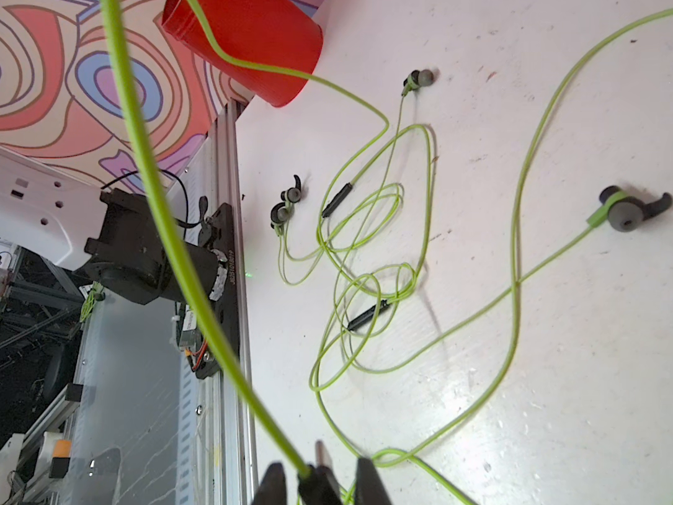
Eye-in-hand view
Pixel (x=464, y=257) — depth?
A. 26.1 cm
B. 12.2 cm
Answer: A
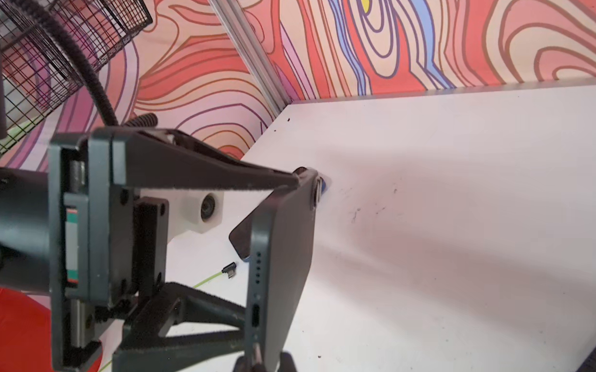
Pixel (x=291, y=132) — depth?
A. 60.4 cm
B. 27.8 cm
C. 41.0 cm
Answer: A
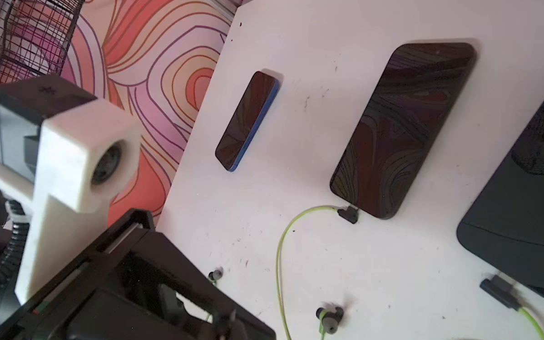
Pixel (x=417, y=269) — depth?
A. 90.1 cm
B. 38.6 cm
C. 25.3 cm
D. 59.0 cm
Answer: C
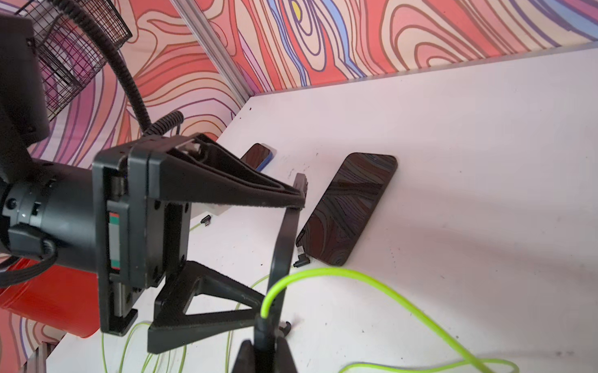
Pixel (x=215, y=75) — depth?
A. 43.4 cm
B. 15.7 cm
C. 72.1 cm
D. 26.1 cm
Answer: C
